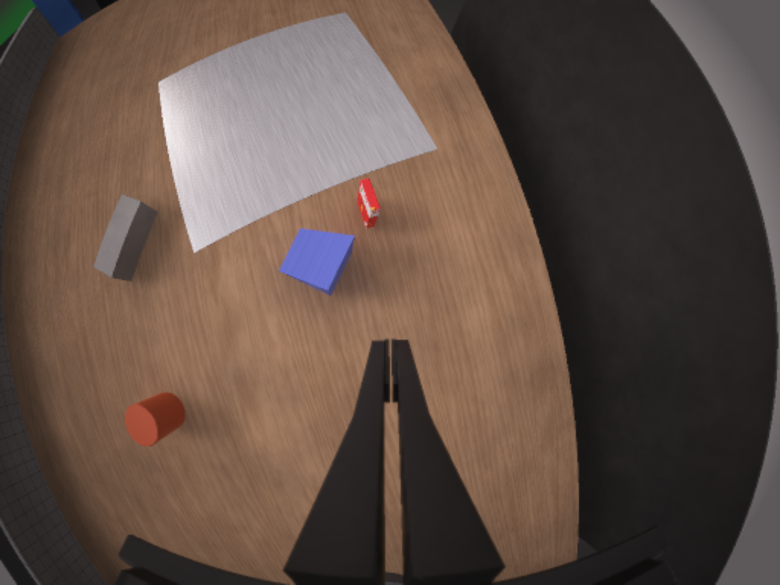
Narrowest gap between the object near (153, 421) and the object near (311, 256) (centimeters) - 17 cm
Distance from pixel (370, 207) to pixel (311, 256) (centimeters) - 6 cm
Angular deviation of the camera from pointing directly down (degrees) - 10°
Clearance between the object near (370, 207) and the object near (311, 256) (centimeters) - 3 cm
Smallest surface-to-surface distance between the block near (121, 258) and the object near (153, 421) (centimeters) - 12 cm
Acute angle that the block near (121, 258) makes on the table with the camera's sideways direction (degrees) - 70°
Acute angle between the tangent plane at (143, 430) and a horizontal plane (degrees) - 0°
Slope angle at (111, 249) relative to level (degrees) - 2°
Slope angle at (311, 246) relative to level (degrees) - 48°
